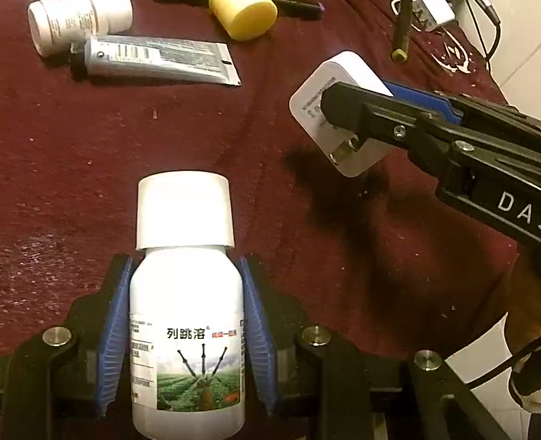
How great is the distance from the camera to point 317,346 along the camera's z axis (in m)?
0.083

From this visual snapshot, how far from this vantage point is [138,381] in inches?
3.67

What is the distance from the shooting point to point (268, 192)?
206 mm

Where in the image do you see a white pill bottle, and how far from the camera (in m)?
(78,16), 0.167 m

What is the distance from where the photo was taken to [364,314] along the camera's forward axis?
203mm

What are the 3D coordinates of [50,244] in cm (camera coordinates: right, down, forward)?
(-9.8, 1.4, 15.1)

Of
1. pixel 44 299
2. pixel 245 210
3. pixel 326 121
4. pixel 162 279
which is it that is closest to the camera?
pixel 162 279

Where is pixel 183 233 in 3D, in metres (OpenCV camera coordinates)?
(-0.024, 0.004, 0.101)

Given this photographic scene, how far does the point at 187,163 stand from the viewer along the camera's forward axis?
0.636 feet

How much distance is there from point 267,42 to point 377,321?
202 mm

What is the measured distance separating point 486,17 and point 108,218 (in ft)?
1.592

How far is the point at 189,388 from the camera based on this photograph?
3.59 inches

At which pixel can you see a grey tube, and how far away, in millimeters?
[155,59], 193 millimeters

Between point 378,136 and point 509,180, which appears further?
point 378,136

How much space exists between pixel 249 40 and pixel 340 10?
126mm

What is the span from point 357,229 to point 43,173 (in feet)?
0.574

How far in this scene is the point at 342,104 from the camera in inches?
5.89

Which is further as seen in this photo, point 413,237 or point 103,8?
point 413,237

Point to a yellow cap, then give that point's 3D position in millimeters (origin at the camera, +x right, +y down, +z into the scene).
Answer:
[244, 7], at (-12, -136, 216)

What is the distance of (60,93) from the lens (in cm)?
17.8
